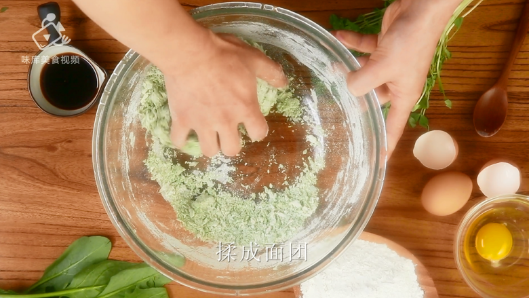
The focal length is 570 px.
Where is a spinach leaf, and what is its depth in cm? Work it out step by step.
Pixel: (72, 263)
Edges: (26, 292), (106, 238)
Size in pixels = sqrt((106 - 26)^2 + (292 - 238)^2) = 97 px
Actual size: about 11.0 cm
Depth = focal length * actual size / size in pixels = 570 * 11.0 / 97 = 64.6 cm
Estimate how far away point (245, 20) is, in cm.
58.3
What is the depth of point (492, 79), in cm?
63.9
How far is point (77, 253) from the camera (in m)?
0.65
